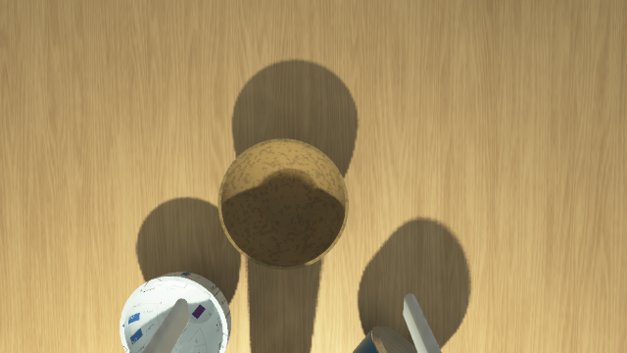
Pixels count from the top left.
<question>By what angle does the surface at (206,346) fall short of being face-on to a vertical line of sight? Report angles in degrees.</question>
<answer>About 54 degrees.</answer>
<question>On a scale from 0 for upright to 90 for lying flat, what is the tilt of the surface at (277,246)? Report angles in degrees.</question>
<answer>About 33 degrees.</answer>
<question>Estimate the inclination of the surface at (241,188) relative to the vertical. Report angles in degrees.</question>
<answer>About 33 degrees.</answer>
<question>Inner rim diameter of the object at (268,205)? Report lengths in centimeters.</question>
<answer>About 10 cm.</answer>
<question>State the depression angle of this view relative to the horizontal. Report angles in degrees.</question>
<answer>About 86 degrees.</answer>
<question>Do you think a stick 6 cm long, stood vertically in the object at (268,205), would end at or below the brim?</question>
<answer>No.</answer>
